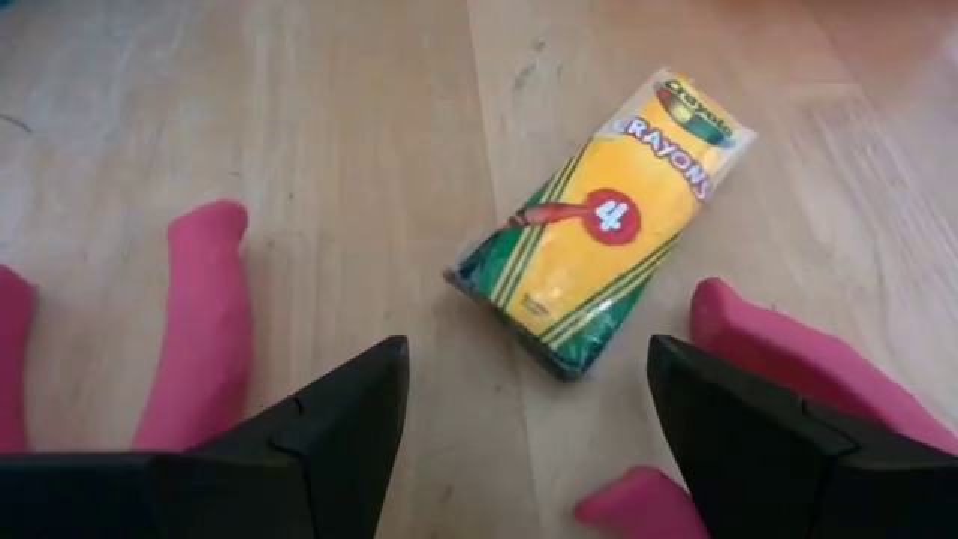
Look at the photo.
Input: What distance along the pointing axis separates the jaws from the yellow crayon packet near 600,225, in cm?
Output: 1.5
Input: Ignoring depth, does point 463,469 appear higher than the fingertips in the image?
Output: no
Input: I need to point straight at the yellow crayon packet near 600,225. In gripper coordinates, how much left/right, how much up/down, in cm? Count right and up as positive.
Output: [1.7, 2.6]
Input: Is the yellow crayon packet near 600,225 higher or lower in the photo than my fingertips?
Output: higher
